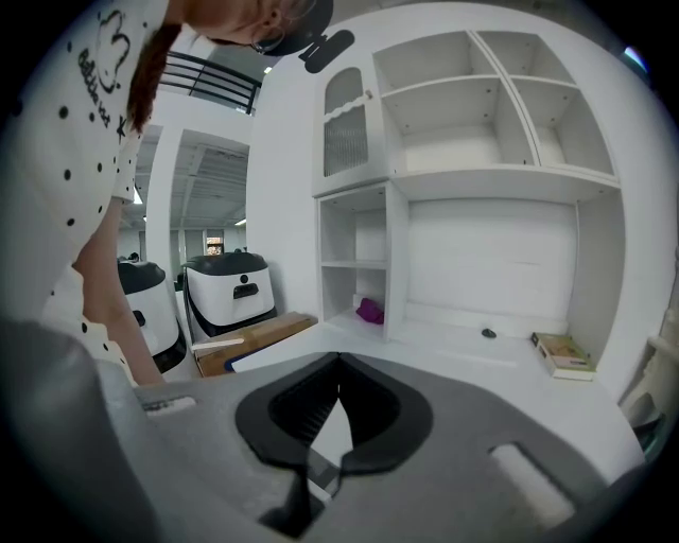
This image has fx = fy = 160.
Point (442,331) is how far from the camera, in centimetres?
about 50.7 cm

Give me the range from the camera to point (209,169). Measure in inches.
about 77.6 in

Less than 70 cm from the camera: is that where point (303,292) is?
no

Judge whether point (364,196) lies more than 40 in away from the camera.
no

